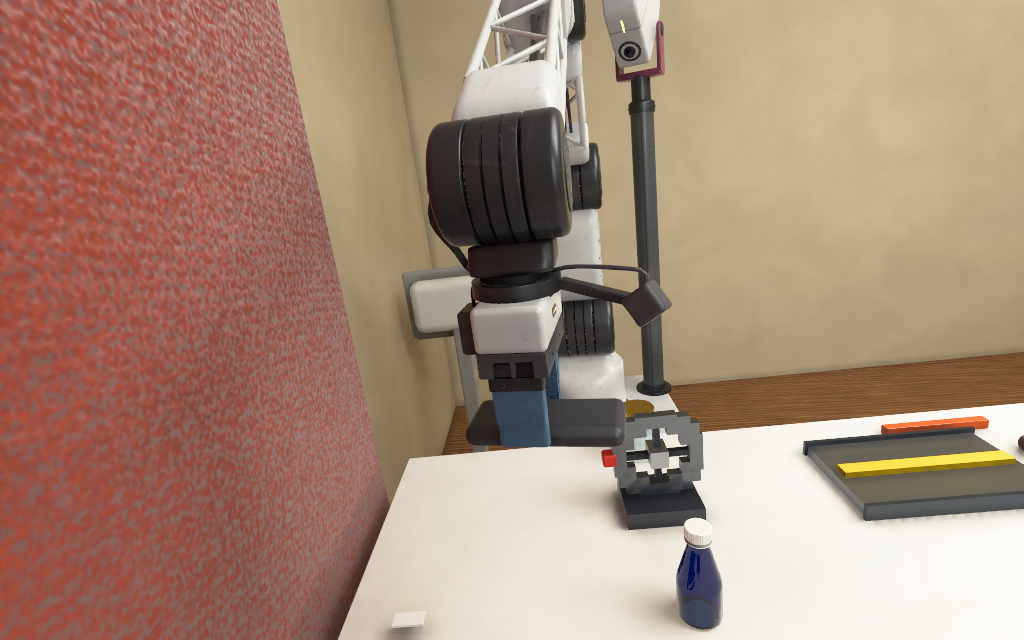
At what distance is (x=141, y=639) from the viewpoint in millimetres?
450

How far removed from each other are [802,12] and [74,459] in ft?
9.74

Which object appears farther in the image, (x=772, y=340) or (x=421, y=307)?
(x=772, y=340)

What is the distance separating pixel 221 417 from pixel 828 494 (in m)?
0.89

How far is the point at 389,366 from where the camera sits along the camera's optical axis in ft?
6.05

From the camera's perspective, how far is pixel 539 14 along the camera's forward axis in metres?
0.64

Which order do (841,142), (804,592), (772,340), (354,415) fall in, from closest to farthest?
(804,592)
(354,415)
(841,142)
(772,340)

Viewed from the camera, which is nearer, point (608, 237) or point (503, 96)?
point (503, 96)

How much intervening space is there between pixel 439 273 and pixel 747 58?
1788mm

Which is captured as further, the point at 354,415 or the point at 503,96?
the point at 354,415

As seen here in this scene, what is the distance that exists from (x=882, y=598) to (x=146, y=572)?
0.81 m

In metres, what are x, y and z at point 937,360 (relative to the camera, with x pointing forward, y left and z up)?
(2.826, -2.314, -0.220)

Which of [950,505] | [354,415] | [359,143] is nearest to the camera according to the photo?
[950,505]

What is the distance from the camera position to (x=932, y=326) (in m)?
2.77

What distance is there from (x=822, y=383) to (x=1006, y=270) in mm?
1087

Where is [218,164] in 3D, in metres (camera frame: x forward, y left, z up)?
(0.634, 0.358, 0.190)

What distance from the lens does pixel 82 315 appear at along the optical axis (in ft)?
1.40

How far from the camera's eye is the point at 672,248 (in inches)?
105.94

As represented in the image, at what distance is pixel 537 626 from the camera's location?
0.67 meters

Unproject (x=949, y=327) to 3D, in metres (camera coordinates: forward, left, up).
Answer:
(2.772, -2.335, -0.040)

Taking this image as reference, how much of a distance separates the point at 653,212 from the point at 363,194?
101.3 cm

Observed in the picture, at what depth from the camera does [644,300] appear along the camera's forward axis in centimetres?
35.8

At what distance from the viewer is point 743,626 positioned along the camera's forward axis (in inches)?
24.82
